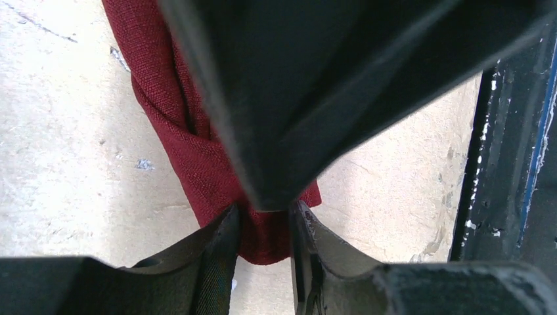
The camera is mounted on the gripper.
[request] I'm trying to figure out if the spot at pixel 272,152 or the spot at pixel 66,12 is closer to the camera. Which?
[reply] The spot at pixel 272,152
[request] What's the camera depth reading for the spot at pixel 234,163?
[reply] Approximately 6.5 centimeters
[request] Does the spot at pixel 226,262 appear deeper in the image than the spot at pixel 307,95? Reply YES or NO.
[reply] YES
